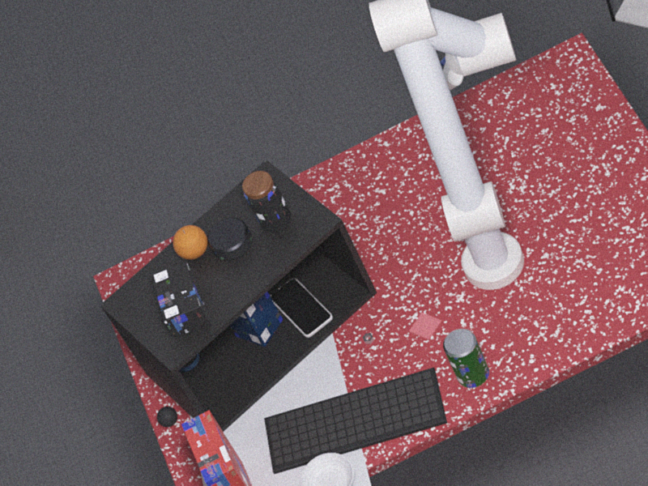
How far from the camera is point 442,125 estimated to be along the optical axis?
13.223 ft

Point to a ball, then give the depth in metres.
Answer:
[167,416], 4.330 metres

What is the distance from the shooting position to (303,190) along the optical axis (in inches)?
168.28

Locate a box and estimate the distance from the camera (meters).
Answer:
(215, 453), 4.042 meters

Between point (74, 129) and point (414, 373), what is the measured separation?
6.996 ft

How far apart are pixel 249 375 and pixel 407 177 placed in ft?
1.840

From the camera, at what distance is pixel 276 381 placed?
14.247 ft

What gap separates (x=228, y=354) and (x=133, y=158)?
165.9cm

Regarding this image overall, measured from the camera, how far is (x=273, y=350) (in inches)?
172.46

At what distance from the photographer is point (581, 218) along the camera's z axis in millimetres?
4365

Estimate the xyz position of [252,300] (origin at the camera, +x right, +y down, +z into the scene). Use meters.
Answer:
(-0.139, 0.111, 4.155)

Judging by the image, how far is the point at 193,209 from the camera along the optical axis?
19.000ft

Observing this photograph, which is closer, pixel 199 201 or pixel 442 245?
pixel 442 245

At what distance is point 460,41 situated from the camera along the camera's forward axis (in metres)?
3.974

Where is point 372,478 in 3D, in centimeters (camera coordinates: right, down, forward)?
(11.6, 56.5, 513.3)

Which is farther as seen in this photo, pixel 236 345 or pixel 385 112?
pixel 385 112

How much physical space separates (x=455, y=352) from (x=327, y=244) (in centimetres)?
42.2

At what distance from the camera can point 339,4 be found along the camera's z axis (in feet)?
19.940

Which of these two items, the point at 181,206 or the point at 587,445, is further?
the point at 181,206
